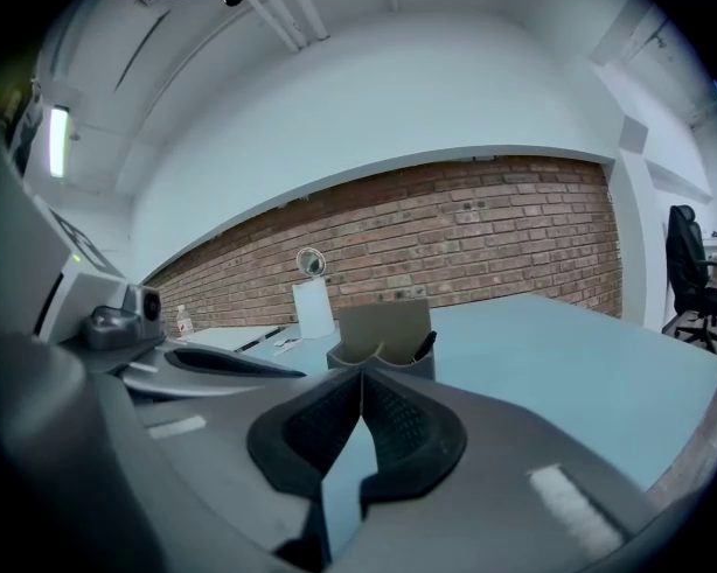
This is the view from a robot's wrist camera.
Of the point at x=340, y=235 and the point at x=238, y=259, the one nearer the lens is the point at x=340, y=235.
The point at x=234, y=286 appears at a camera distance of 1.031 m.
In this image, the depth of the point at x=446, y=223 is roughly 0.694 m.
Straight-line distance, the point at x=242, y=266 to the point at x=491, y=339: 1.257 m.
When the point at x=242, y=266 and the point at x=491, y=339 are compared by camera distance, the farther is the point at x=242, y=266.
